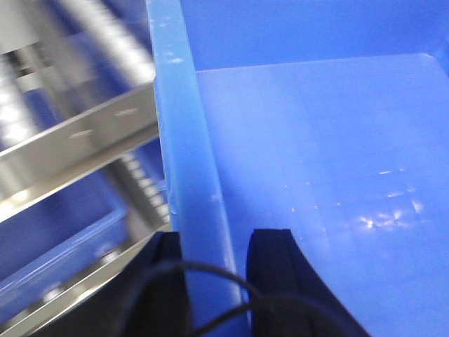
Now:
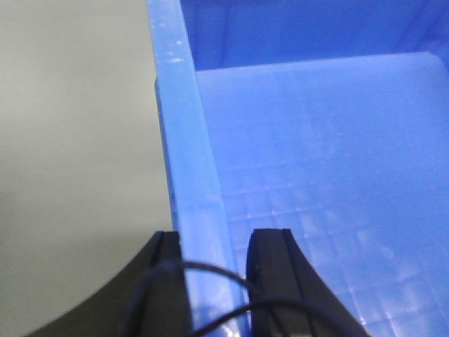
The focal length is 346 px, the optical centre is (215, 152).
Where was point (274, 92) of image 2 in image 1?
[273, 92]
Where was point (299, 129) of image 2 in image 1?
[297, 129]
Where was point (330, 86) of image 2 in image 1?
[327, 87]
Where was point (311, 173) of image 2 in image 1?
[309, 172]
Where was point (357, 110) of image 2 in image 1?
[354, 110]
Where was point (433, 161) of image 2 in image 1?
[430, 161]
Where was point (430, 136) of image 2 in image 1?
[426, 136]
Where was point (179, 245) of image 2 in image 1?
on the gripper
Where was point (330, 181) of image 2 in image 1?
[328, 180]
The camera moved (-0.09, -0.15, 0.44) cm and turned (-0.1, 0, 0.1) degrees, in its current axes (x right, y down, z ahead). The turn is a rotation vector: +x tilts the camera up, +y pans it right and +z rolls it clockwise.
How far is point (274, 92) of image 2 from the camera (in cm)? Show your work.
Match in image 1: (273, 92)
Lens distortion: small
Corrected for the turn = (273, 92) rotated by (0.1, 0, -0.1) degrees = (273, 91)
Parallax in x = 273 - 274 = -1 px, too small to triangulate
Estimated depth ~ 34.3 cm
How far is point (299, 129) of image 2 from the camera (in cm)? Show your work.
Match in image 1: (297, 129)
Lens distortion: small
Corrected for the turn = (297, 129) rotated by (0.1, 0, -0.1) degrees = (297, 128)
Parallax in x = 297 - 299 = -2 px, too small to triangulate
Estimated depth ~ 32.4 cm
